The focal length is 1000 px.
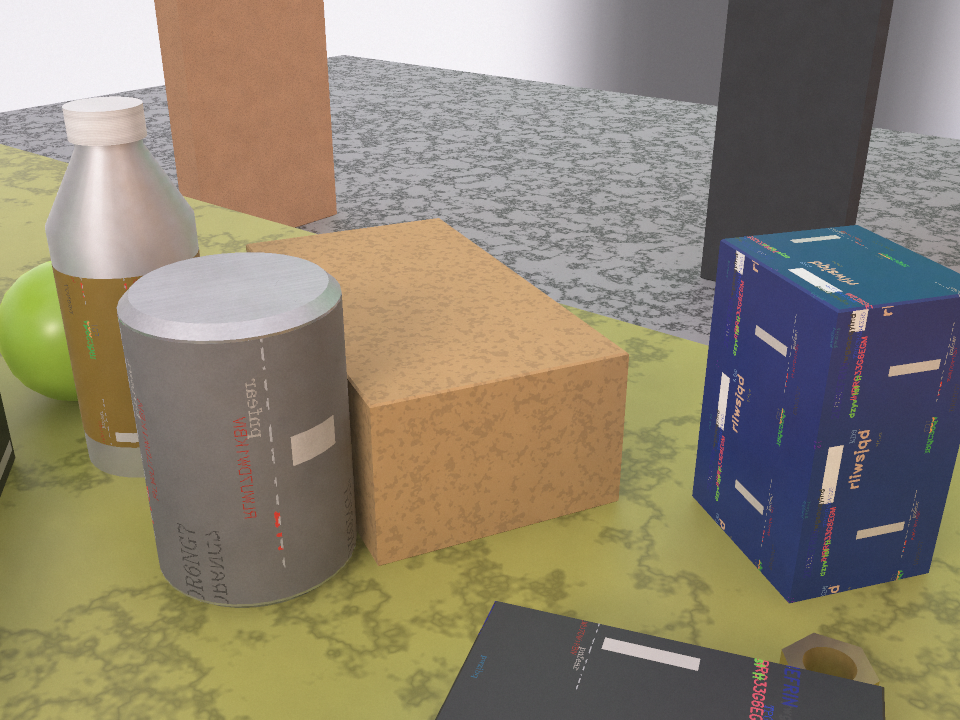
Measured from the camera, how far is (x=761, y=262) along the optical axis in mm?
346

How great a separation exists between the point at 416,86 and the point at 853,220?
3.293 metres

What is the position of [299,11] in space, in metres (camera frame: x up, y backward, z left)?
(1.014, -2.903, 0.525)

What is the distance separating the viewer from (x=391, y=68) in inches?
229.19

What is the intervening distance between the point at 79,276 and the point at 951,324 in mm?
319

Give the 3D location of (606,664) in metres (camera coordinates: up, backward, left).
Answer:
(-0.088, -0.288, -0.037)

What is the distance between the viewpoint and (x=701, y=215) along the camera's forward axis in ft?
10.657

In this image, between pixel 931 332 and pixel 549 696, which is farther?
pixel 931 332

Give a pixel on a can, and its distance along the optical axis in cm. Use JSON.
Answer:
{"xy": [242, 424], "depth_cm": 31.9}

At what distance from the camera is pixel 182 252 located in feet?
1.334

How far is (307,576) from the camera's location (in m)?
0.354

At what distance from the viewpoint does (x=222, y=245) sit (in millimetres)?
709

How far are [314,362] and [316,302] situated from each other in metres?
0.020

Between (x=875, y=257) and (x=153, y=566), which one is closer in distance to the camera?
(x=875, y=257)

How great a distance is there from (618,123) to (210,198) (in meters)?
2.249

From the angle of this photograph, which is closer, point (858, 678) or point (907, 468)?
point (858, 678)

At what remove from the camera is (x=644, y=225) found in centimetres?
315.2

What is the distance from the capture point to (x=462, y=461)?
1.221 feet
